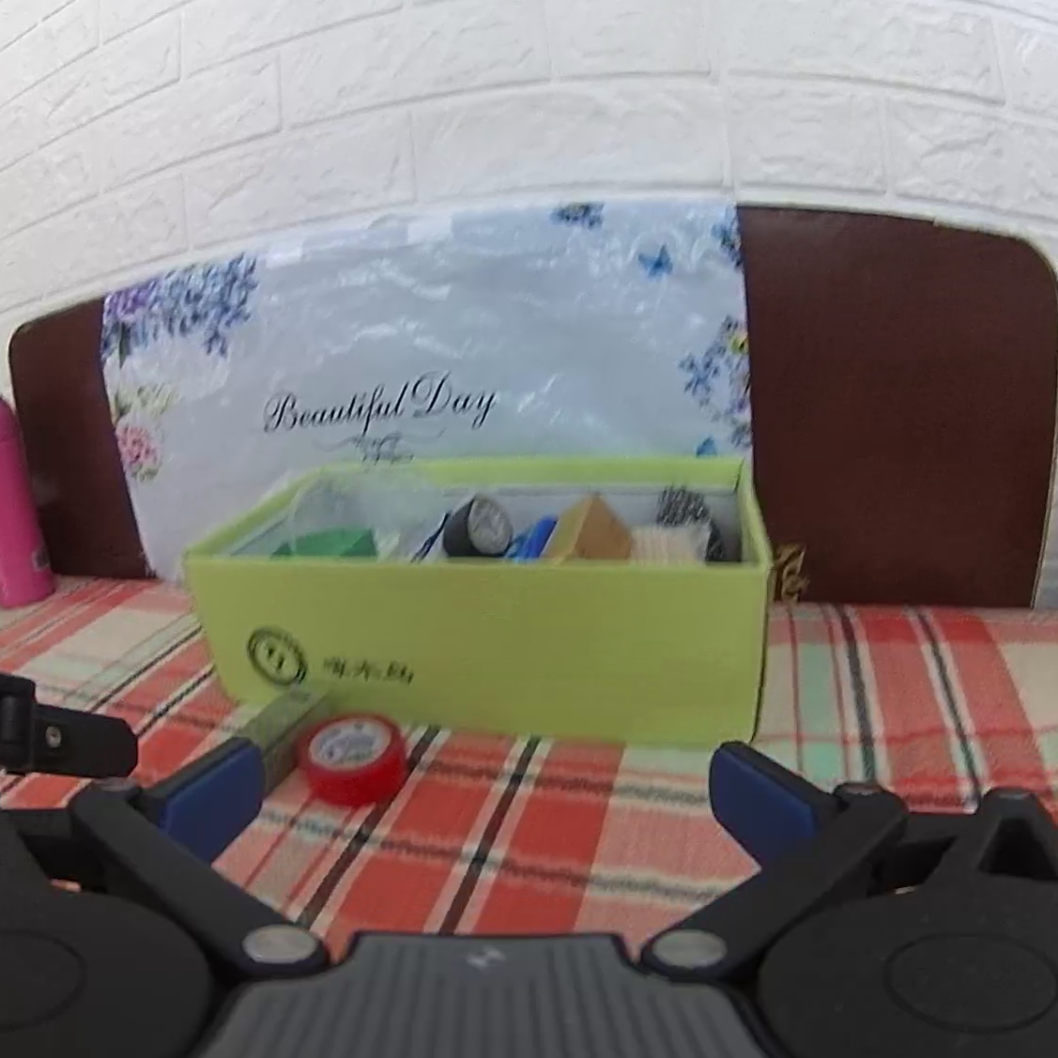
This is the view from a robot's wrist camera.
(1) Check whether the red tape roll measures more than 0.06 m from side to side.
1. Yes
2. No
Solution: 2.
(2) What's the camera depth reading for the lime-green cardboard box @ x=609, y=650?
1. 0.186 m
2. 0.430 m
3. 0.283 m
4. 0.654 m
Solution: 3.
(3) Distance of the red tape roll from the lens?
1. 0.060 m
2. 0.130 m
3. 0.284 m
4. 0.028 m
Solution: 3.
